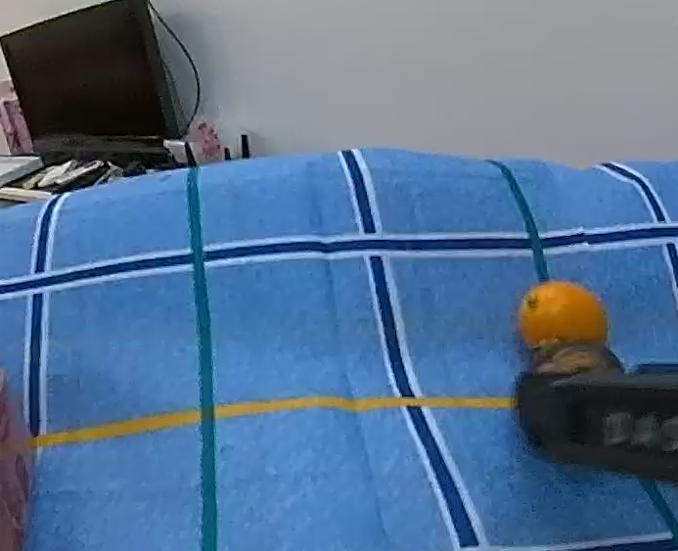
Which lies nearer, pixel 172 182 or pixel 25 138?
pixel 172 182

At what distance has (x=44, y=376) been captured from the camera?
0.774 ft

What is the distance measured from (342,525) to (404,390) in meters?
0.069

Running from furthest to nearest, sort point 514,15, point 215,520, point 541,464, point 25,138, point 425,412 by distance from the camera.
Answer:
point 25,138
point 514,15
point 425,412
point 541,464
point 215,520

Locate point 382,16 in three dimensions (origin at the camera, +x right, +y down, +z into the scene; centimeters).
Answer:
(12.7, -59.7, 129.3)

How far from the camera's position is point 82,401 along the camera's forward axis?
0.229 m

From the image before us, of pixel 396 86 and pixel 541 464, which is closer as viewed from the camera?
pixel 541 464

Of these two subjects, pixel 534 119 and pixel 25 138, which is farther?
pixel 25 138

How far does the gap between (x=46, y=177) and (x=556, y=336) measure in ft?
6.299

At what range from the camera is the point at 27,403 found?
22.9 cm

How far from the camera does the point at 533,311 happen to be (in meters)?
0.235

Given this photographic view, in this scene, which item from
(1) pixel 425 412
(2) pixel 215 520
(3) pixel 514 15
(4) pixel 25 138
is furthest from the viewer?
(4) pixel 25 138

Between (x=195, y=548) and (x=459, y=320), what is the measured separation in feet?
0.478

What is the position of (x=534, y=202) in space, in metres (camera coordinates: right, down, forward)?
(0.097, -0.039, 0.285)

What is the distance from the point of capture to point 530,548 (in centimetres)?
16.4

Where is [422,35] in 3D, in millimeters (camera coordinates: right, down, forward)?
(208, -538, 1266)

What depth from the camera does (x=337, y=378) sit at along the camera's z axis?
23.5 cm

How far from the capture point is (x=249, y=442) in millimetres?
207

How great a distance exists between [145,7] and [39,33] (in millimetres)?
502

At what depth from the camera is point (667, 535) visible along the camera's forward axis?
166mm

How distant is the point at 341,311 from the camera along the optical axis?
0.841 feet

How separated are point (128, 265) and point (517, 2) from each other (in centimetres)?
113.2

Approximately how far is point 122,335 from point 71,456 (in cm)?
6.0
